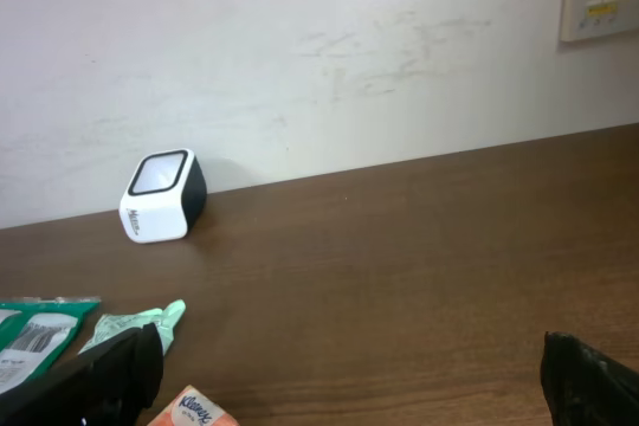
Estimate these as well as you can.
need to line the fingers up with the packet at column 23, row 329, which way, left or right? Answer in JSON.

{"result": "left"}

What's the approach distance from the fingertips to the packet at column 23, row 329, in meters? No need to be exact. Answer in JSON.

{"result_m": 0.22}

